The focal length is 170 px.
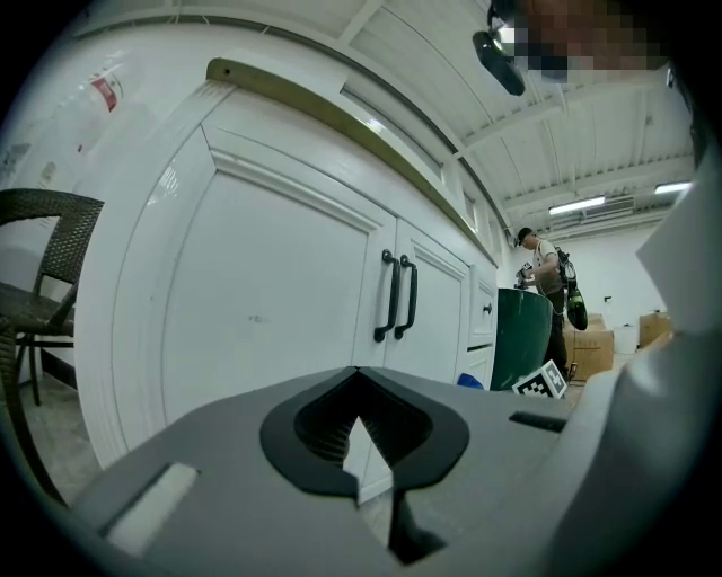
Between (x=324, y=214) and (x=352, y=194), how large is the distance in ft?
0.178

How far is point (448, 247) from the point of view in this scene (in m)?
0.359

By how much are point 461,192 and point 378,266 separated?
245.0 cm

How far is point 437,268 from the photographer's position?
32.6 centimetres

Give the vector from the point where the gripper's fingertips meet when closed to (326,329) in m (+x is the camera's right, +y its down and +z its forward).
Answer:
(-0.044, -0.004, 0.071)

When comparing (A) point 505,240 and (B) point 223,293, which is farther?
(A) point 505,240

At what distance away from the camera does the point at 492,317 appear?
1.768ft

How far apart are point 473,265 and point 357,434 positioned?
0.474 metres

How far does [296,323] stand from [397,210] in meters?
0.229

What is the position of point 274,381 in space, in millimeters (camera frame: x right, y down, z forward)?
(-82, 94, 142)

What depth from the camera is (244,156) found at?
0.132m

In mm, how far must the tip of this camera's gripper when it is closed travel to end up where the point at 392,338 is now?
129

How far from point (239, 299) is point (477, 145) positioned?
116.52 inches

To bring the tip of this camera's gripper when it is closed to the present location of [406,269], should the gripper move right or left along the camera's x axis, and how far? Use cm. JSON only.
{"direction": "right", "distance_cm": 6.6}

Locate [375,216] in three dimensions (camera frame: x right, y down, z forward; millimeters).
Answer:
(23, -97, 233)

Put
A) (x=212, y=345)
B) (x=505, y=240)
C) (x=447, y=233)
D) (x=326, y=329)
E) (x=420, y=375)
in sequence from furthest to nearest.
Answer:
(x=505, y=240) > (x=447, y=233) > (x=420, y=375) > (x=326, y=329) > (x=212, y=345)

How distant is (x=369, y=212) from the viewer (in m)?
0.227

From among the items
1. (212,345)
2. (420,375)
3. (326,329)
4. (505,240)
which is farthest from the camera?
(505,240)

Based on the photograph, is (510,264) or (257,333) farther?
(510,264)

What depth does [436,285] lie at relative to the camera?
317 millimetres

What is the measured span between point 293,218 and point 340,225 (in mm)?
57

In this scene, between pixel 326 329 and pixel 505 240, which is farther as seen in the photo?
pixel 505 240

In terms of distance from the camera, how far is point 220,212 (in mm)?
125

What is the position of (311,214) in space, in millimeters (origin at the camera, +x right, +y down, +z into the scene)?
(-54, -80, 182)

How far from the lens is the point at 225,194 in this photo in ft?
0.418

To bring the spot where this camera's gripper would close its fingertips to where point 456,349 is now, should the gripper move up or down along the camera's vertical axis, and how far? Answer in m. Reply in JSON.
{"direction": "down", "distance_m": 0.099}

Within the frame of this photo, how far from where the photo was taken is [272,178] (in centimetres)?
15.2
